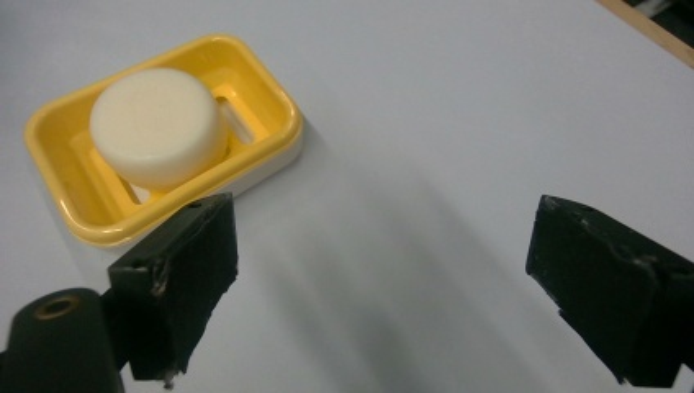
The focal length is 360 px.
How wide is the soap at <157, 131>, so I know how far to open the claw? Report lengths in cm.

6.2 cm

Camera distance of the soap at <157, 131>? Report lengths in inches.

The depth is 6.9 in.

